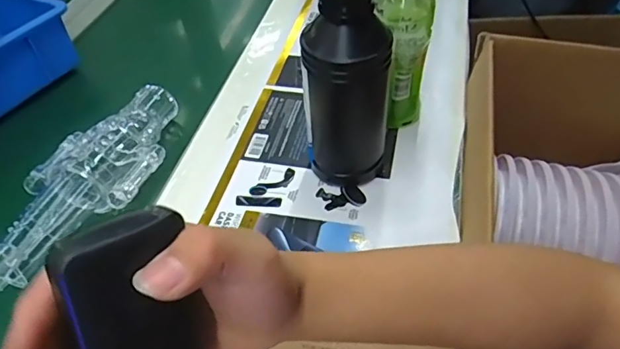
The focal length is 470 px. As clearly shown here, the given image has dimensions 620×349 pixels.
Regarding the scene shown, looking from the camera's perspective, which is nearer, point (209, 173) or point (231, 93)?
point (209, 173)

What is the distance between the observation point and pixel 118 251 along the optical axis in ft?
0.594

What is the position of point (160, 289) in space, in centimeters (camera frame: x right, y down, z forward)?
(-5.7, 4.5, 18.0)

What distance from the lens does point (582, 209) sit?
1.678 feet

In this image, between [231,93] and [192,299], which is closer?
[192,299]

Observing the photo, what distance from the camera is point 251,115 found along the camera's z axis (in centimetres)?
64.0

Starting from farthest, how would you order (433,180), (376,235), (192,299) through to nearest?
(433,180) → (376,235) → (192,299)

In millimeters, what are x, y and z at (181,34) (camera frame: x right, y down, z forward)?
(-312, -337, 1176)

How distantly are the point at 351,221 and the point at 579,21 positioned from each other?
2.683ft

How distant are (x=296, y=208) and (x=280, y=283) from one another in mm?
303

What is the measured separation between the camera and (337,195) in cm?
53.8

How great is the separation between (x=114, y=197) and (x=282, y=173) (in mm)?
187

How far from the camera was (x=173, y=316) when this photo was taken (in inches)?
8.33

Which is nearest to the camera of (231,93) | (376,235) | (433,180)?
(376,235)

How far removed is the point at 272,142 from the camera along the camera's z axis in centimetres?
60.6

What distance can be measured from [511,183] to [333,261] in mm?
340

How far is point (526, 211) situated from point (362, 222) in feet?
0.606

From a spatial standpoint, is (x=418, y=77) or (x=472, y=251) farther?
(x=418, y=77)

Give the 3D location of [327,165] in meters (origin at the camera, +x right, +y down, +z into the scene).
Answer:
(0.020, -0.009, 0.536)

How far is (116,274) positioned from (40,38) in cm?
62.2

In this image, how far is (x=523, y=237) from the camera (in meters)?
0.506

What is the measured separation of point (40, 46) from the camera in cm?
68.2

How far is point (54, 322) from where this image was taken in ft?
0.590
